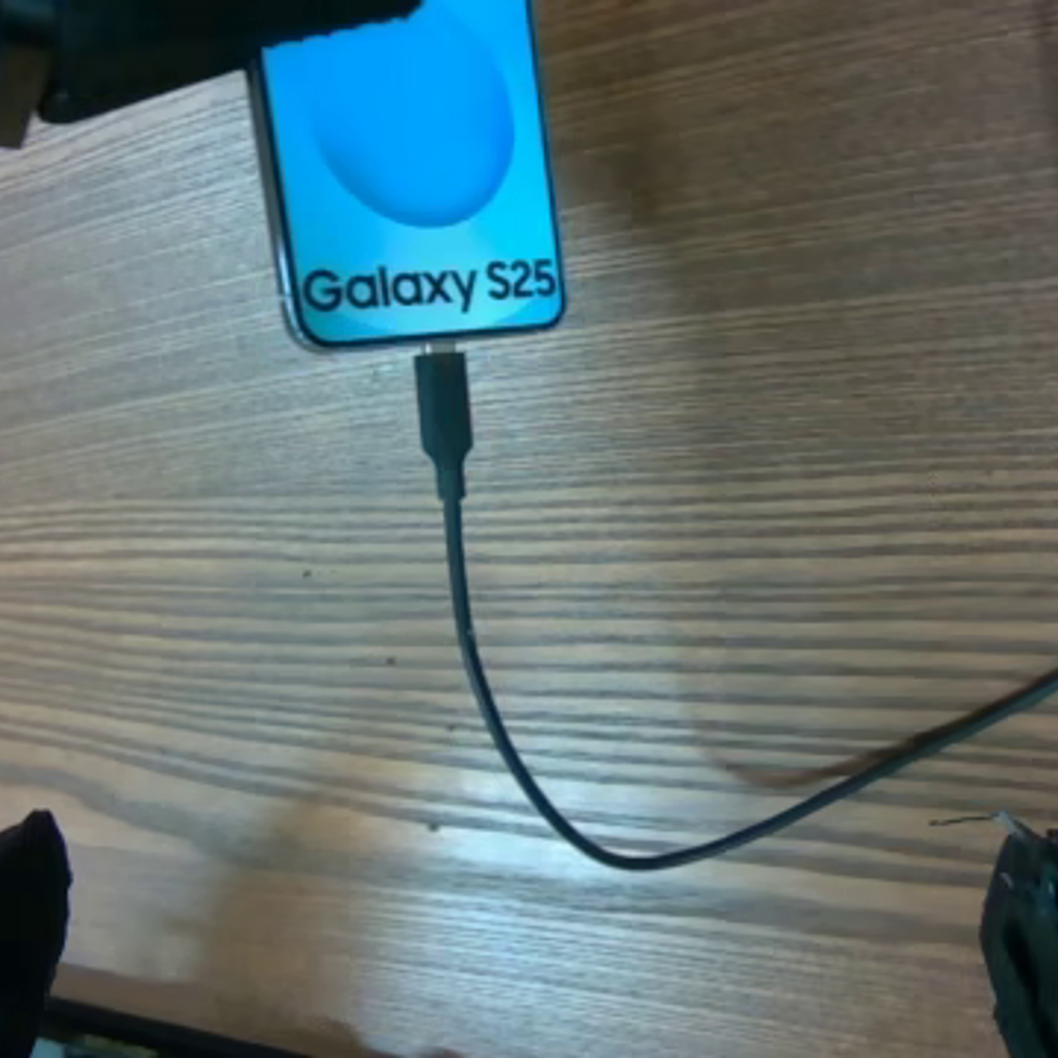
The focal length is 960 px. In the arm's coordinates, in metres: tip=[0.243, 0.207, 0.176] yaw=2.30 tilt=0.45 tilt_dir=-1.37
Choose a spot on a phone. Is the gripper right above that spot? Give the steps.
Phone: pixel (404, 142)
Spot straight below the gripper: (793, 527)
Offset right in the picture ≈ -0.077 m
Offset up in the picture ≈ 0.093 m
Picture right, in the arm's axes = (cos(yaw), sin(yaw)) = (cos(2.30), sin(2.30)) = (-0.666, 0.746)
Picture up, in the arm's axes = (-sin(yaw), cos(yaw)) = (-0.746, -0.666)
Move = offset right · picture right + offset up · picture up = -0.077 · (-0.666, 0.746) + 0.093 · (-0.746, -0.666) = (-0.018, -0.119) m
New position = tip + move = (0.243, 0.207) + (-0.018, -0.119) = (0.225, 0.088) m
Length of the move = √((-0.018)² + (-0.119)²) = 0.120 m
Lined up (within 0.02 m)? 0.120 ≥ 0.02, so no
